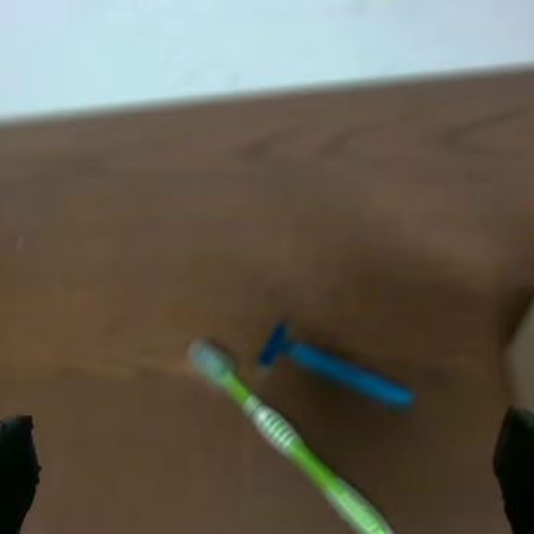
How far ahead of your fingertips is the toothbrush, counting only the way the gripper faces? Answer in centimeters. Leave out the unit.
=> 24.2
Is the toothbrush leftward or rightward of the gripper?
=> left
